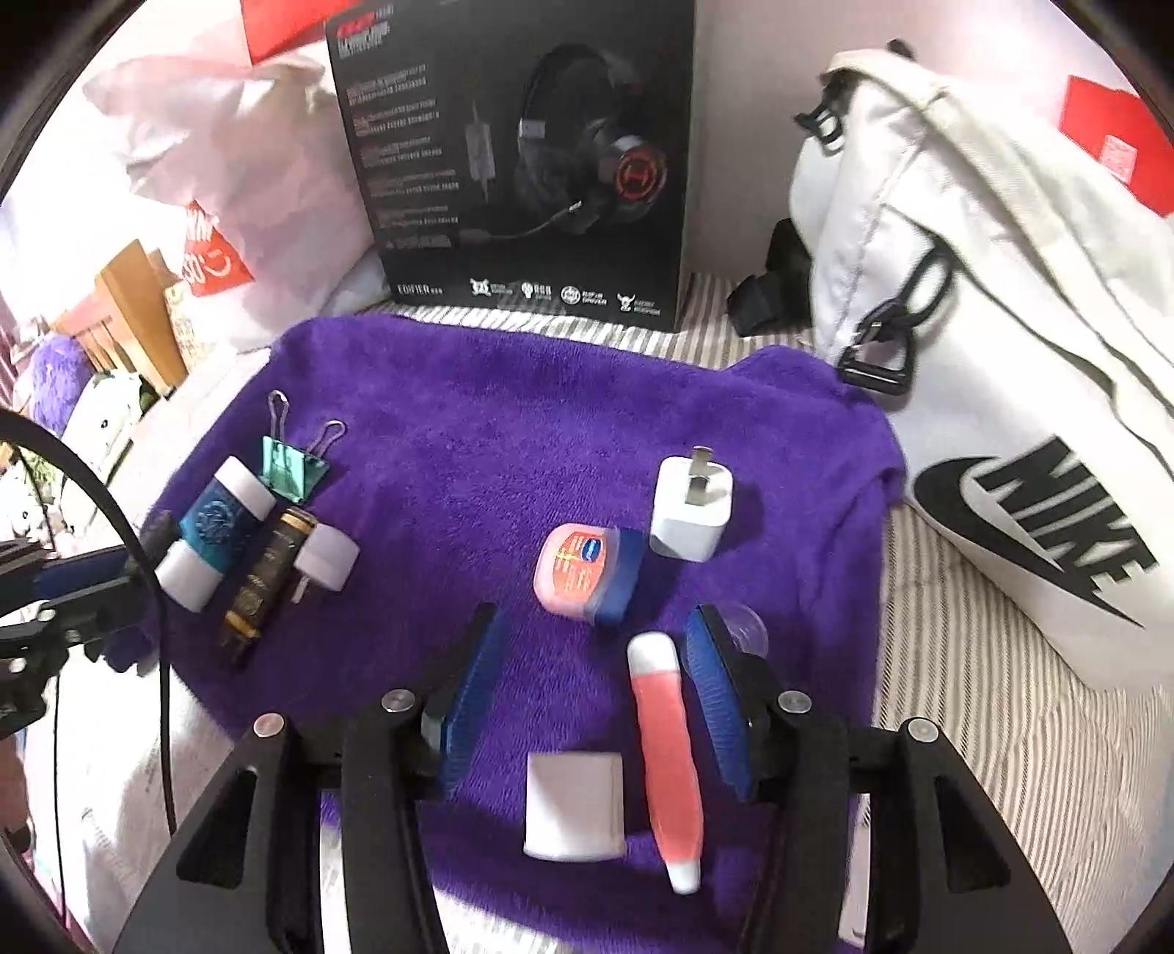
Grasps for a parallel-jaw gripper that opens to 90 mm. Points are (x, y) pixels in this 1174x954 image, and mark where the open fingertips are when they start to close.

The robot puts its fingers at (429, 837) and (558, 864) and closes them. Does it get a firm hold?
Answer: No

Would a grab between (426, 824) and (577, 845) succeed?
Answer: No

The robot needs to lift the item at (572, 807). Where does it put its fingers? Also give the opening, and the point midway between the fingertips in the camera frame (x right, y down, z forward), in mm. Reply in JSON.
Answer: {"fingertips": [[501, 797], [658, 801]], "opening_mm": 50, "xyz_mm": [-5, 94, 117]}

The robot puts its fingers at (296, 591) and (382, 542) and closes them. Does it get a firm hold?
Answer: Yes

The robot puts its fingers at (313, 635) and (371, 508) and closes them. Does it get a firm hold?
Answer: Yes

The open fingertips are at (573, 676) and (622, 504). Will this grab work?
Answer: No

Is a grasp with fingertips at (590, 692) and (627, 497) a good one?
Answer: No

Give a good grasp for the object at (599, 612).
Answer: [[514, 572], [670, 594]]

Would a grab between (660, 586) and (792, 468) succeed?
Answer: No

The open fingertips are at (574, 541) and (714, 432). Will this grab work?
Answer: No

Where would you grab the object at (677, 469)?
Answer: [[632, 510], [743, 522]]

